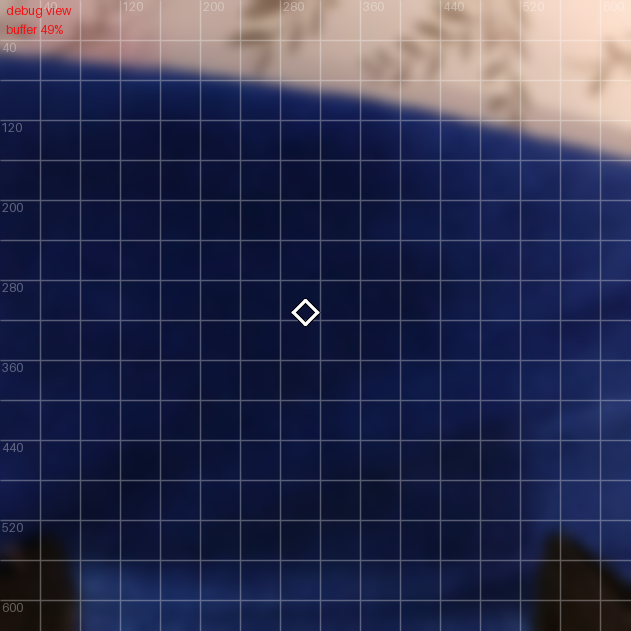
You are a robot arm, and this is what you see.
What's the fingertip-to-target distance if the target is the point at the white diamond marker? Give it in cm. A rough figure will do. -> Approximately 5 centimetres.
